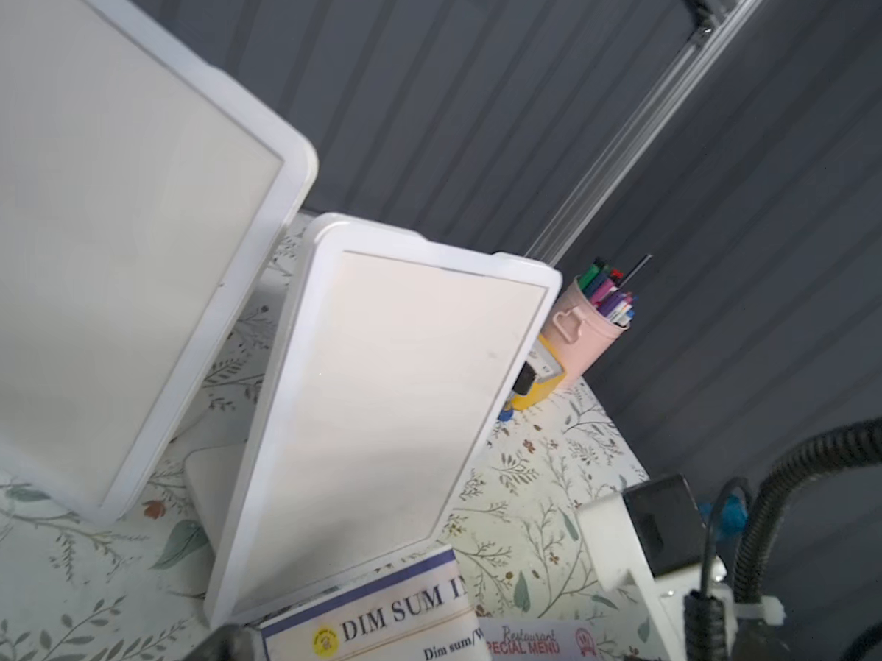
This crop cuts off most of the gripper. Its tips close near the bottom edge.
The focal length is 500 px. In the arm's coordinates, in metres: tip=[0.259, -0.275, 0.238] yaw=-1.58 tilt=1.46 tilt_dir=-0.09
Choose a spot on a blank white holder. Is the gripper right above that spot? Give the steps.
Blank white holder: pixel (54, 246)
Going straight down, the gripper lands: below the picture
Gap right in the picture ≈ -0.162 m
Gap up in the picture ≈ 0.159 m
Picture right, in the arm's axes = (cos(yaw), sin(yaw)) = (cos(-1.58), sin(-1.58)) = (-0.009, -1.000)
Picture up, in the arm's axes = (-sin(yaw), cos(yaw)) = (1.000, -0.009)
Move = gap right × picture right + gap up × picture up = -0.162 × (-0.009, -1.000) + 0.159 × (1.000, -0.009) = (0.160, 0.161) m
Target = tip + move = (0.259, -0.275) + (0.160, 0.161) = (0.419, -0.114) m
Distance to move = √(0.160² + 0.161²) = 0.227 m
Lined up (within 0.02 m)? 0.227 ≥ 0.02, so no
